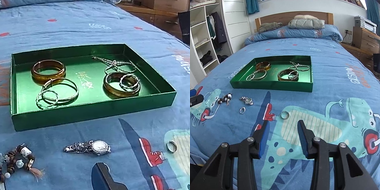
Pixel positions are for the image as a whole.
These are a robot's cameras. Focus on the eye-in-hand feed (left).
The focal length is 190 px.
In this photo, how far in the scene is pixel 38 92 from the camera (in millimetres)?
340

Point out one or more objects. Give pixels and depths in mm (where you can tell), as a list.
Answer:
- green tray (89,115): 294 mm
- bead chain (117,64)
- beaded bracelet (21,159)
- silver watch (89,147): 253 mm
- metal band ring (172,146)

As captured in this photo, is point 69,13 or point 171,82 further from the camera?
point 69,13

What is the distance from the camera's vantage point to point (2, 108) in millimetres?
299

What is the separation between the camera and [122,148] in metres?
0.263

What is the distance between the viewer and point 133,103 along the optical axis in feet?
1.020

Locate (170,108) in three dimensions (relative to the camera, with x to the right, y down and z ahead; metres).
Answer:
(0.151, 0.022, 0.347)

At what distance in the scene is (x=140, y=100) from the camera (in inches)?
12.34

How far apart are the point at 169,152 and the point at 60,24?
0.660 meters

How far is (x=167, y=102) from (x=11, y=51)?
434 mm

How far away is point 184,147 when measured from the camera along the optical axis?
0.919 ft

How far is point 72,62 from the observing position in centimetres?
44.4

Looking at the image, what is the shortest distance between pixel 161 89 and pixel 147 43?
0.995 ft

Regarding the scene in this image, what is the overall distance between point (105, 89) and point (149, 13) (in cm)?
161.6

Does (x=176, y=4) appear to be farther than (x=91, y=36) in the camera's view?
Yes

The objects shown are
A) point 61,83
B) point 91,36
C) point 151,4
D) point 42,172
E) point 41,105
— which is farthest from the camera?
point 151,4

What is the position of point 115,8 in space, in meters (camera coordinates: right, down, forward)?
(0.173, -0.596, 1.202)

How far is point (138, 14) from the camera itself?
1649 millimetres
